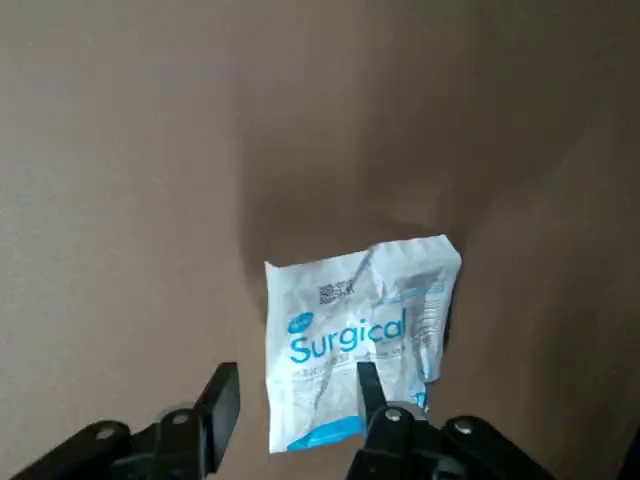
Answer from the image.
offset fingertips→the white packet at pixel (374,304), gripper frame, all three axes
Right: 0.034 meters, up: 0.021 meters, forward: 0.033 meters
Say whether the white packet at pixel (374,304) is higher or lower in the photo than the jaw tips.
Higher
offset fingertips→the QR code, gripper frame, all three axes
Right: 0.014 meters, up: 0.028 meters, forward: 0.026 meters
